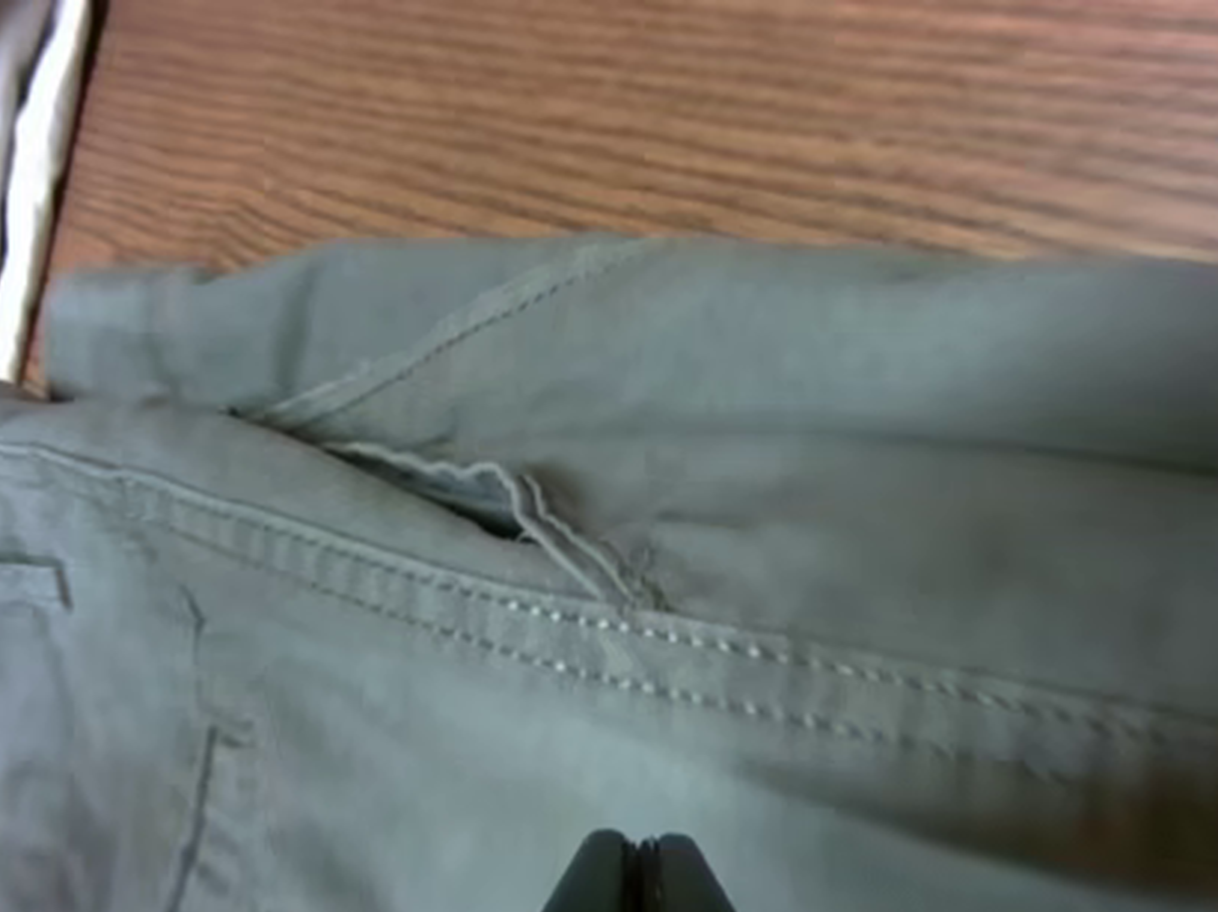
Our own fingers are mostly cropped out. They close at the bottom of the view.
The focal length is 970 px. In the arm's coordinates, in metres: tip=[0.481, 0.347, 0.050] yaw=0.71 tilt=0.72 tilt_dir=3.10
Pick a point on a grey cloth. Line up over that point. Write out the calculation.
Grey cloth: pixel (1017, 589)
Spot straight below the gripper: (794, 805)
Error right in the image ~ 0.029 m
Error up in the image ~ 0.029 m
Image right, in the arm's axes = (cos(yaw), sin(yaw)) = (cos(0.71), sin(0.71)) = (0.758, 0.652)
Image up, in the arm's axes = (-sin(yaw), cos(yaw)) = (-0.652, 0.758)
Move = error right * image right + error up * image up = 0.029 * (0.758, 0.652) + 0.029 * (-0.652, 0.758) = (0.003, 0.041) m
New position = tip + move = (0.481, 0.347) + (0.003, 0.041) = (0.484, 0.388) m
Length of the move = sqrt(0.003**2 + 0.041**2) = 0.041 m
Lined up before moving (within 0.02 m)? 0.041 >= 0.02, so no
